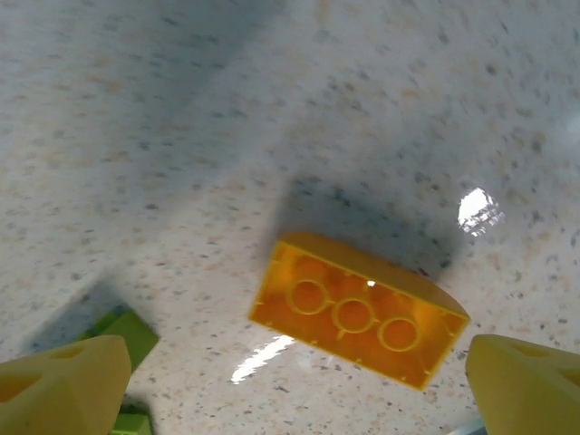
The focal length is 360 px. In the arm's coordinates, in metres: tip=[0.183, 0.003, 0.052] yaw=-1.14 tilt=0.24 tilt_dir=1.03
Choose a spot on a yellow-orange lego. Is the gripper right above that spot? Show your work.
Yellow-orange lego: at (329, 294)
Spot straight below the gripper: (305, 310)
Gap right in the picture ≈ 0.007 m
Gap up in the picture ≈ 0.003 m
Picture right, in the arm's axes = (cos(yaw), sin(yaw)) = (cos(-1.14), sin(-1.14)) = (0.418, -0.909)
Picture up, in the arm's axes = (-sin(yaw), cos(yaw)) = (0.909, 0.418)
Move = gap right * picture right + gap up * picture up = 0.007 * (0.418, -0.909) + 0.003 * (0.909, 0.418) = (0.006, -0.005) m
Goal = tip + move = (0.183, 0.003) + (0.006, -0.005) = (0.189, -0.002) m
Distance to move = sqrt(0.006^2 + (-0.005)^2) = 0.008 m
Lined up (within 0.02 m)? 0.008 < 0.02, so yes
